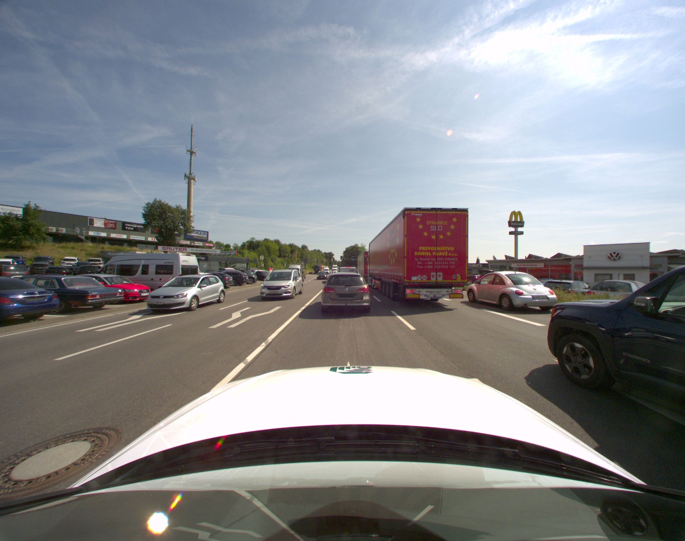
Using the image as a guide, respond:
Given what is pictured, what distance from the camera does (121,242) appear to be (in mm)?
66074

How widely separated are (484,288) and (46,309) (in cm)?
1604

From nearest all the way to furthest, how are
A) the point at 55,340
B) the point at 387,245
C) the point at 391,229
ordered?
the point at 55,340 → the point at 391,229 → the point at 387,245

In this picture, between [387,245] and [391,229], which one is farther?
[387,245]

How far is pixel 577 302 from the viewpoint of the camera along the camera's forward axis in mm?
3486

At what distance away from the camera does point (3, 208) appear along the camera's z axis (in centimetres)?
5086

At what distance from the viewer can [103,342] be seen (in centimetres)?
578

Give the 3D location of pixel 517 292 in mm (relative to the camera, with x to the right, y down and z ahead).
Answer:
(6120, 821, 9221)

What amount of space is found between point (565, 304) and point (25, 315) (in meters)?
13.7

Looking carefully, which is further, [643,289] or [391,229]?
[391,229]

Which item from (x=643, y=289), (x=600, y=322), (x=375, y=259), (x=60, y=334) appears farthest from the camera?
(x=375, y=259)

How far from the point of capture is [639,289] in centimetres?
277

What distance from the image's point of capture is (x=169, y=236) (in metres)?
58.9

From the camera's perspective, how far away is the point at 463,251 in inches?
403

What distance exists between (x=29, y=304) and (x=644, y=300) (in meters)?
13.9

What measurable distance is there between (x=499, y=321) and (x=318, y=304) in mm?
6854

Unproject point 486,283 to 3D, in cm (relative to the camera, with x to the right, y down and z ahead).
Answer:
(613, 64, 1131)

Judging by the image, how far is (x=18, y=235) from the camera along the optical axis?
4617cm

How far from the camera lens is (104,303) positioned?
414 inches

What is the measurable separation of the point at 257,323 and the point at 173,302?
5.45 meters

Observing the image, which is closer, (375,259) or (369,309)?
(369,309)

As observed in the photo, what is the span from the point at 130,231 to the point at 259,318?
8102 cm

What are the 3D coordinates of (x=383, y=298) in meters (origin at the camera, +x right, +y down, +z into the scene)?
(1.94, 1.58, 13.92)
